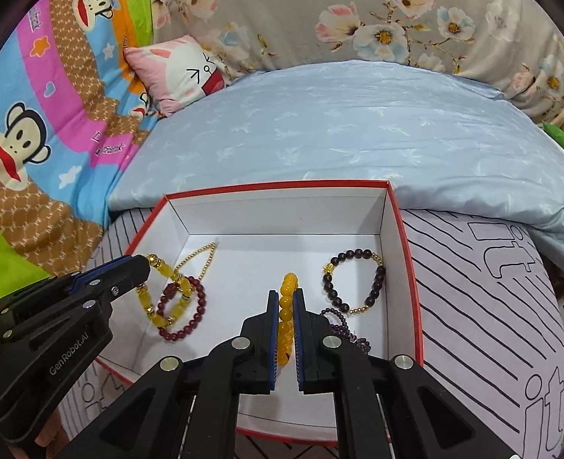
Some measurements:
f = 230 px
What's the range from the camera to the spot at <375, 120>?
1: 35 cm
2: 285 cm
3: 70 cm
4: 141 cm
1
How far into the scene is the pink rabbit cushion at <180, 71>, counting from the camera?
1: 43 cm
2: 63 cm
2
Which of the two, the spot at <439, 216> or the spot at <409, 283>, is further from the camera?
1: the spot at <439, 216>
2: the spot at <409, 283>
1
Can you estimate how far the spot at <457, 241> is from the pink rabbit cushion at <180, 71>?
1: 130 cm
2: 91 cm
2
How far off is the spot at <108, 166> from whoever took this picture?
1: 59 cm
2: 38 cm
2
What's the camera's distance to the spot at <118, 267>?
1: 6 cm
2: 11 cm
2
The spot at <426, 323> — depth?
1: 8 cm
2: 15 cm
2
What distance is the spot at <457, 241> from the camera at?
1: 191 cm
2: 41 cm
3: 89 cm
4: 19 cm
4
